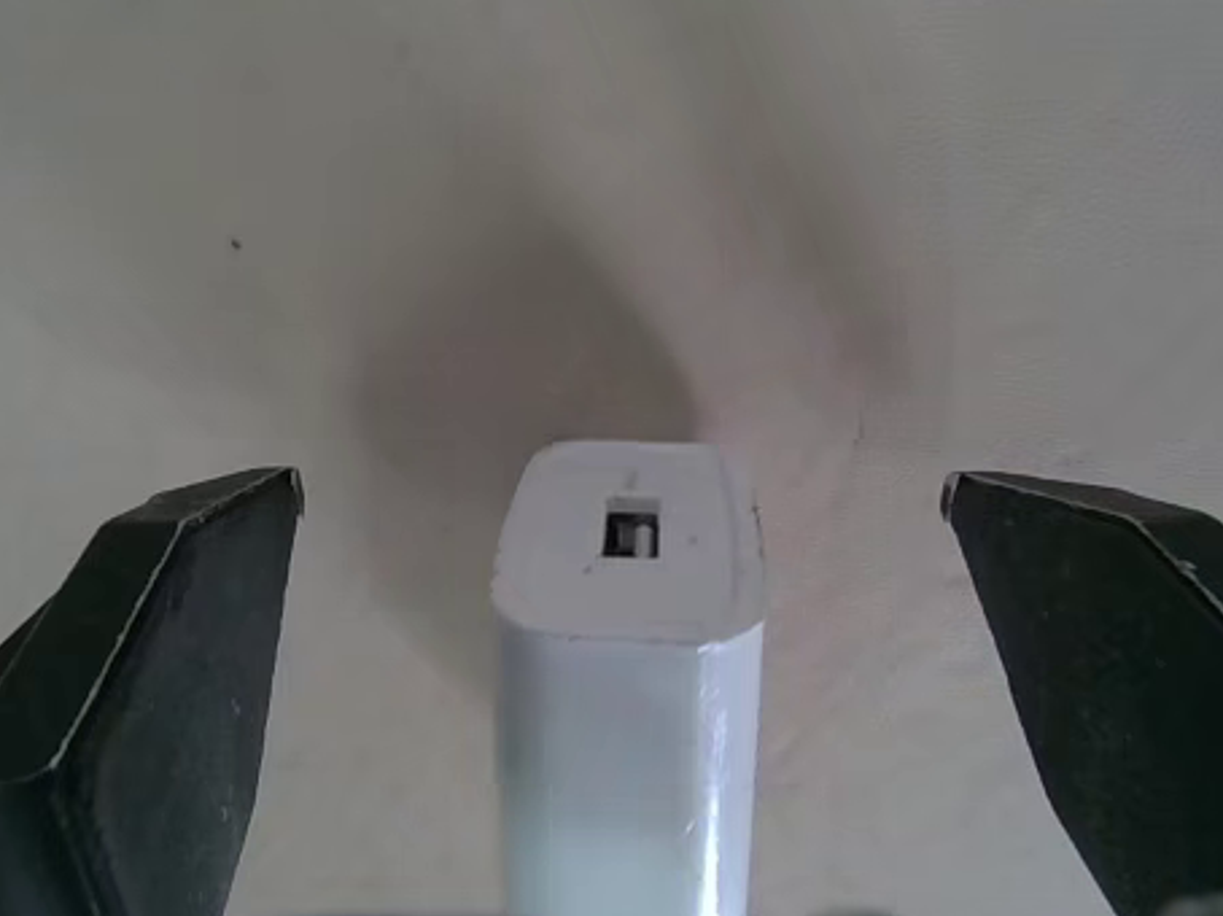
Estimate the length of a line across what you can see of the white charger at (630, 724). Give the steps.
Actual size ≈ 2.1 cm
Edges: (499, 724), (758, 724)
Size in the image = 758 - 499 = 259 px
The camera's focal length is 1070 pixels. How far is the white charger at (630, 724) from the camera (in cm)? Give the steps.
Depth = focal length · actual size / size in the image = 1070 · 2.1 / 259 = 8.7 cm
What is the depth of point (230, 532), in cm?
8.3
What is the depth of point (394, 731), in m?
0.124
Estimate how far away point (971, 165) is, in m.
0.102
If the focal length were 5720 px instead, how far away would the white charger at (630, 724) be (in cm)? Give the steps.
Depth = focal length · actual size / size in the image = 5720 · 2.1 / 259 = 46.4 cm
